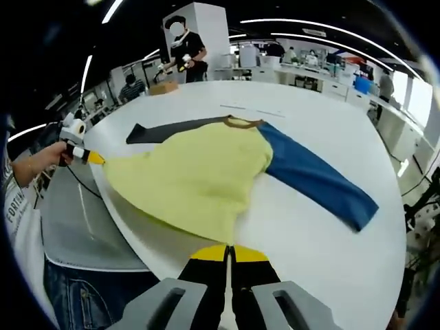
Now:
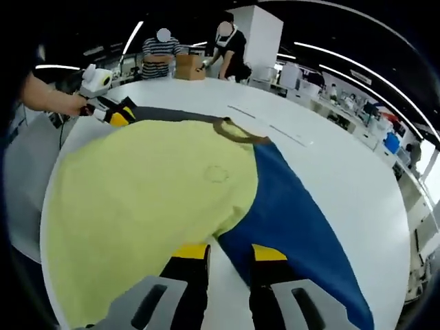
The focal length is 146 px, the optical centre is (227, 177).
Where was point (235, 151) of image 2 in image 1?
[247, 134]
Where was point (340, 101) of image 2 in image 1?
[302, 60]
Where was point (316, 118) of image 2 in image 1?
[288, 90]
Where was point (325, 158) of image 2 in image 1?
[301, 119]
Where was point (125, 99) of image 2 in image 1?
[135, 126]
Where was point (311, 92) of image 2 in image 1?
[273, 64]
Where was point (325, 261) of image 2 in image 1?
[320, 169]
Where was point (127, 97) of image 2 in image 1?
[136, 124]
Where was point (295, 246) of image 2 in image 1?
[301, 165]
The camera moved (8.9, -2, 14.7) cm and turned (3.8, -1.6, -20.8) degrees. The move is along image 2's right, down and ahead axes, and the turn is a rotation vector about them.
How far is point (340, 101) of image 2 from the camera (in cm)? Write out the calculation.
Match in image 1: (302, 60)
Lens distortion: too large to triangulate
Estimated depth ≈ 344.6 cm
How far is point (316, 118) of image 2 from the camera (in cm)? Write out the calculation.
Match in image 1: (288, 90)
Lens distortion: too large to triangulate
Estimated depth ≈ 59.6 cm
